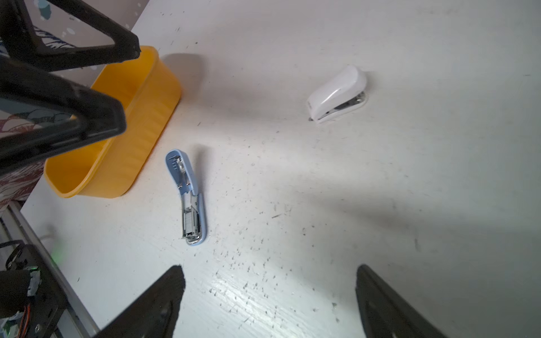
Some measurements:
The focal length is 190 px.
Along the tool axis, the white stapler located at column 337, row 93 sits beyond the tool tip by 13 centimetres.
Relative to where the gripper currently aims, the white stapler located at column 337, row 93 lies 7 centimetres right and 6 centimetres up.
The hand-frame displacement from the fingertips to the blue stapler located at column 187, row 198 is 10 centimetres left, 5 centimetres down and 13 centimetres forward.
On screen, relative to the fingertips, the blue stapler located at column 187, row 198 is higher.
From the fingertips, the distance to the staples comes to 15 centimetres.
